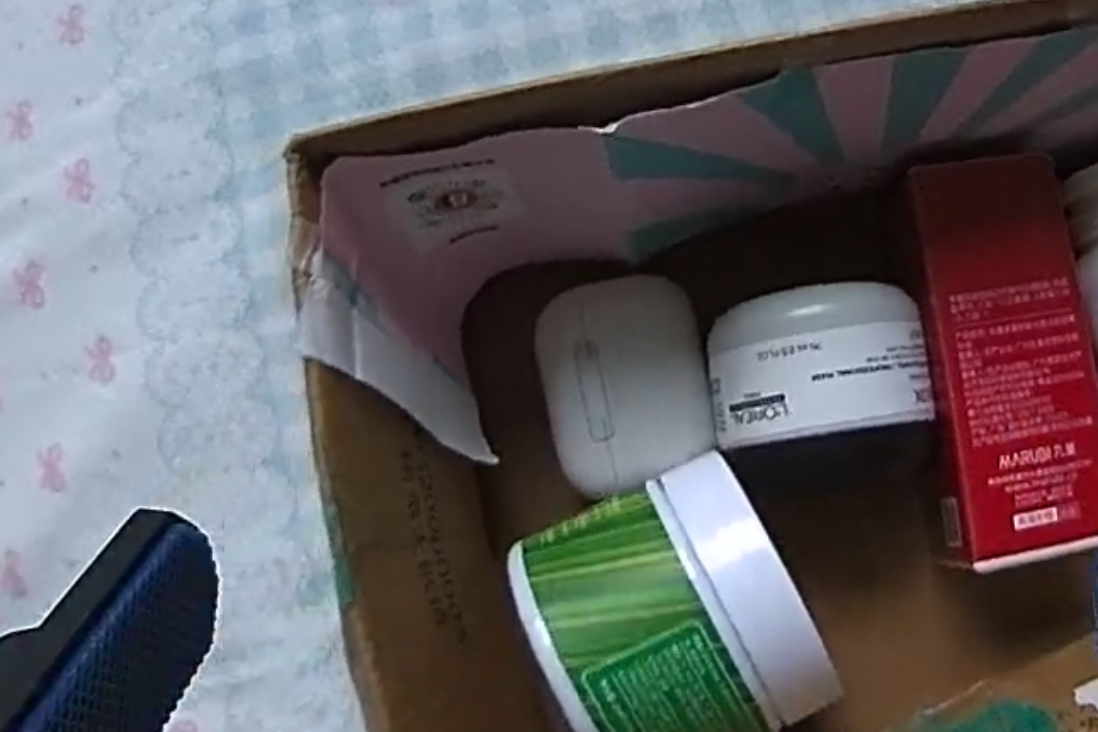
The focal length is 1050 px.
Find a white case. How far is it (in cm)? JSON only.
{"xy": [617, 386], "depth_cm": 26.4}
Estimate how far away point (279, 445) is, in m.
0.280
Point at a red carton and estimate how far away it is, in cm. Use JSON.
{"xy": [1008, 359], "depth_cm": 24.8}
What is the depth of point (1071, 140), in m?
0.271
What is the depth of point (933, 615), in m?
0.264
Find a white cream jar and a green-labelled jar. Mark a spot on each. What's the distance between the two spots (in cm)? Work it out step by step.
White cream jar: at (820, 362), depth ≈ 23.5 cm
Green-labelled jar: at (668, 647), depth ≈ 20.2 cm
Offset across the image ≈ 6.5 cm
Depth offset = 23.5 - 20.2 = 3.3 cm
Distance = √(offset across the image² + depth offset²) = √(6.5² + 3.3²) = 7.3 cm
